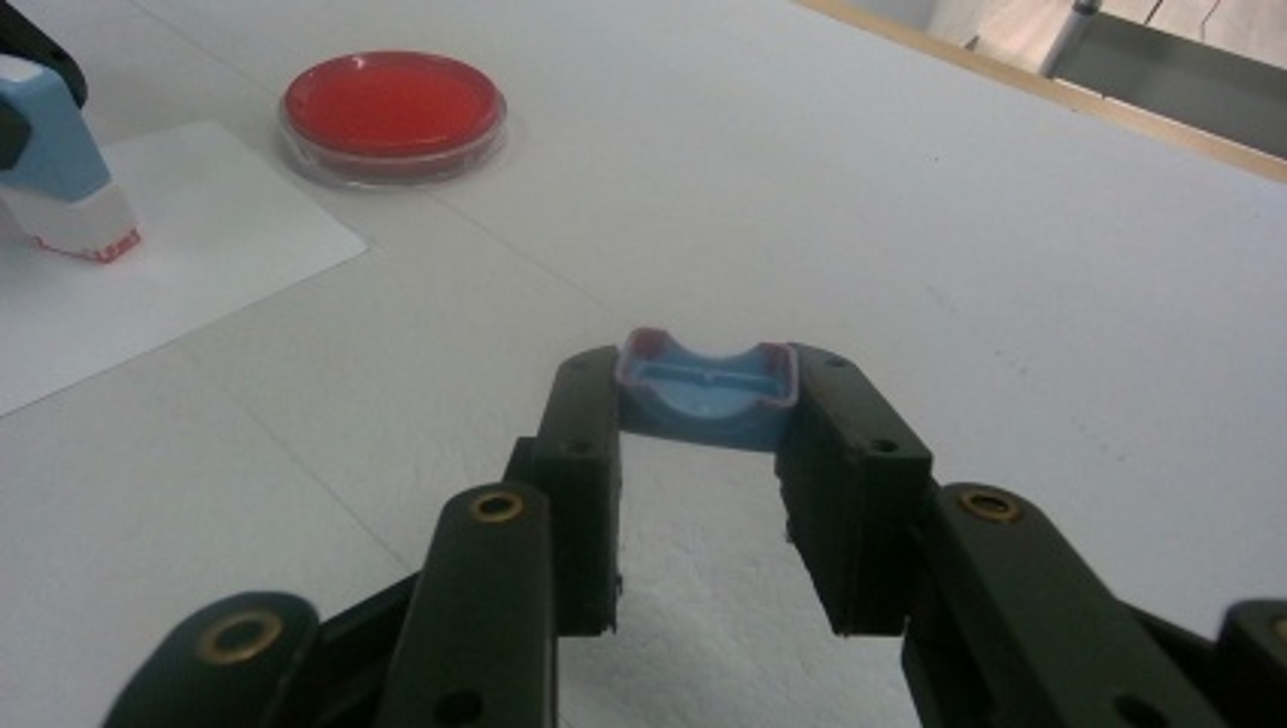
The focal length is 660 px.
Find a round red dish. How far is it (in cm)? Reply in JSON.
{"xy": [390, 113], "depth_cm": 23.7}
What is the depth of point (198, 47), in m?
0.28
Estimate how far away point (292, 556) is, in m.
0.14
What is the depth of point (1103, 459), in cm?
18.0
